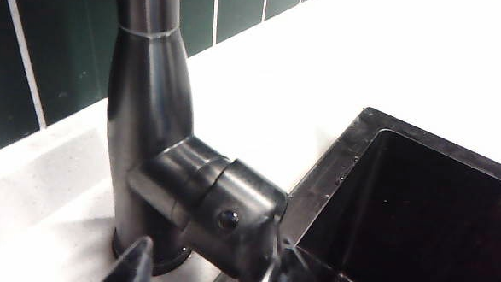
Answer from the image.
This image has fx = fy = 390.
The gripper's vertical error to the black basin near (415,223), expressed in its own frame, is 20.7 centimetres down.
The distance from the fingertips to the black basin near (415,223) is 33.4 centimetres.
